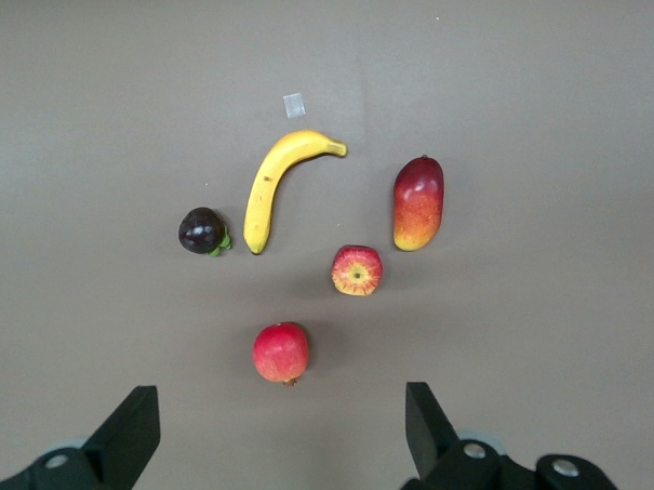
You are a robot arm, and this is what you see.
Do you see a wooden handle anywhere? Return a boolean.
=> False
Find a pomegranate. Give the pixel, then the depth in mm.
=> 282,353, 545 mm
